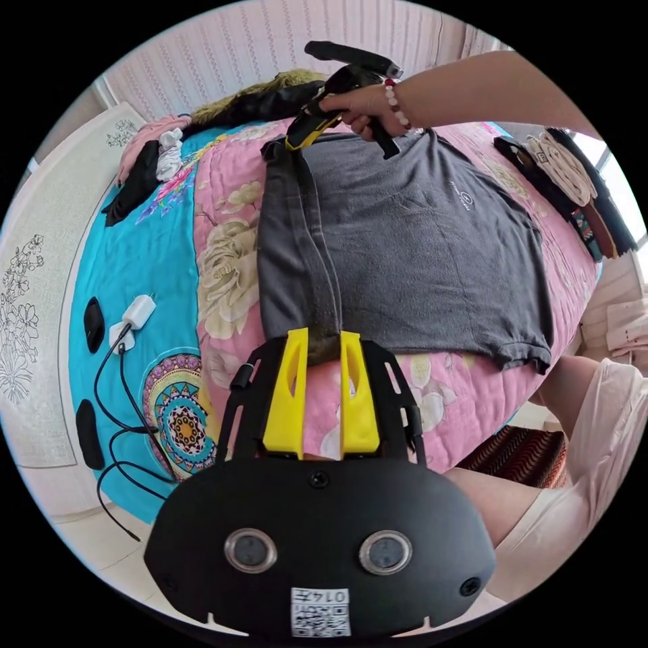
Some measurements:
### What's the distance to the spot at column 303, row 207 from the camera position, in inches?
9.1

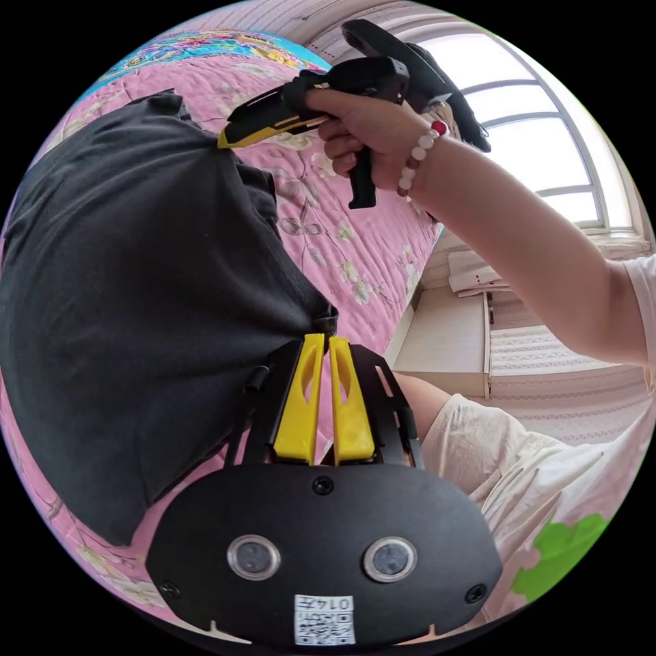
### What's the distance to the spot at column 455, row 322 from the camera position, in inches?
50.4

